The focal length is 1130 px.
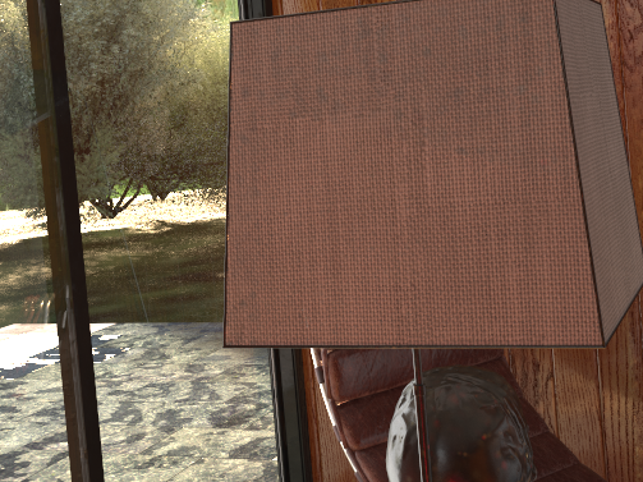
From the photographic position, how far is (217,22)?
311 cm

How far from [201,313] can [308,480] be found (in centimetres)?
75

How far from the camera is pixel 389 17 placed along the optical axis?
90 centimetres

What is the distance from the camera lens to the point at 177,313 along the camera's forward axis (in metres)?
2.84

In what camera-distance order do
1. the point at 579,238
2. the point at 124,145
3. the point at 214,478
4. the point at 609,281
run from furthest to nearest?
the point at 214,478 > the point at 124,145 > the point at 609,281 > the point at 579,238

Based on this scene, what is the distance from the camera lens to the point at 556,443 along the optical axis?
276cm

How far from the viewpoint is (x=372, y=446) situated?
2.52 metres

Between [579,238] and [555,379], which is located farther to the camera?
[555,379]

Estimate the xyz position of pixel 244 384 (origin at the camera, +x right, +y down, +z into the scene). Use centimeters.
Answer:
(-21, 40, 319)

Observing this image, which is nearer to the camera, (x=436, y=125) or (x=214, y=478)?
(x=436, y=125)

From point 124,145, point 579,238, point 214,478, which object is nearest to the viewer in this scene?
point 579,238

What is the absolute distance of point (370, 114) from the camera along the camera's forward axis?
2.98ft

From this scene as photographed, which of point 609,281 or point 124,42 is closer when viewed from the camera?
point 609,281

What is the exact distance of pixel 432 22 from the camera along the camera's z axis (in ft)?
2.90

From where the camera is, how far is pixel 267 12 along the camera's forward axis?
10.7ft

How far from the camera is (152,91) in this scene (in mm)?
2763

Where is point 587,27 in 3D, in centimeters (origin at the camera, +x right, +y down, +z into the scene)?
(23, -19, 99)

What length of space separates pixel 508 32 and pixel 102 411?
1850 mm

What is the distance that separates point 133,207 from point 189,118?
14.9 inches

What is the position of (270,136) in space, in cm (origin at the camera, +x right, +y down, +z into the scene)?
(-4, -9, 94)

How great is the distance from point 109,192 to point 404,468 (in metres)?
1.71

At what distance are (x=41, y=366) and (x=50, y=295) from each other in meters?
0.14

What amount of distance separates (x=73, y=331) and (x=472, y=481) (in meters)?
1.52
